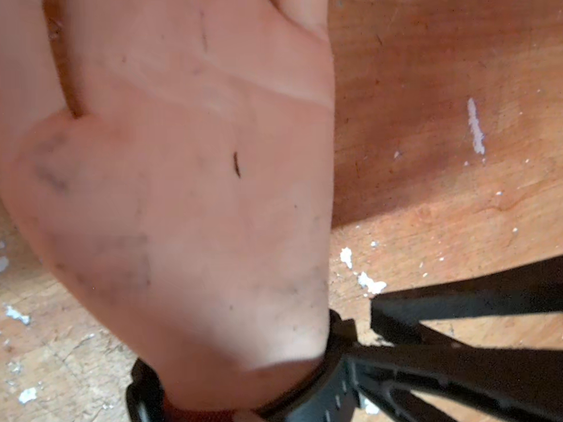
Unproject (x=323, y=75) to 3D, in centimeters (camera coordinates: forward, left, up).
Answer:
(11.1, -1.2, 3.6)

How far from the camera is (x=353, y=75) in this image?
0.16 meters

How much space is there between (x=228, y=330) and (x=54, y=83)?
6.8cm

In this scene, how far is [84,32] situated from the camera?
92 mm

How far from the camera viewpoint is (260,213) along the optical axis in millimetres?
101

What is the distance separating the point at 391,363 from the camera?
106mm

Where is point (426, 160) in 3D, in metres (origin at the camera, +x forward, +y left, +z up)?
(0.186, -0.070, 0.022)

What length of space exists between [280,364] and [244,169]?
5.2 centimetres

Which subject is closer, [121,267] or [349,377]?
[121,267]

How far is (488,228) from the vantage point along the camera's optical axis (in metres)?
0.21

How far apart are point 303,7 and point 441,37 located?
0.307 ft

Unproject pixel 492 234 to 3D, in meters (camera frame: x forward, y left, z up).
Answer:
(0.214, -0.118, -0.013)

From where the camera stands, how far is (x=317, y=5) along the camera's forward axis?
0.12 metres

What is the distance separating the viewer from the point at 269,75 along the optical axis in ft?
0.34

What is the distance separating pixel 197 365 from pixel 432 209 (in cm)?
14.0

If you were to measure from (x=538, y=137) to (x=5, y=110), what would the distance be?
24.4 cm

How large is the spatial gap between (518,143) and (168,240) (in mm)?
201

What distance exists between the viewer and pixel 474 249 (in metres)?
0.21

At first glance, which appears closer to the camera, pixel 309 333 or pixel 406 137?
pixel 309 333

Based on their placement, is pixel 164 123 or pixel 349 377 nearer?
pixel 164 123

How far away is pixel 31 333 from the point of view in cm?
12.5

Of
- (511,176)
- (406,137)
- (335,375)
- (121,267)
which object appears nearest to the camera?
(121,267)

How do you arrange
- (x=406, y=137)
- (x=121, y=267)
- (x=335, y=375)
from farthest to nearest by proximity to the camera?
(x=406, y=137) → (x=335, y=375) → (x=121, y=267)
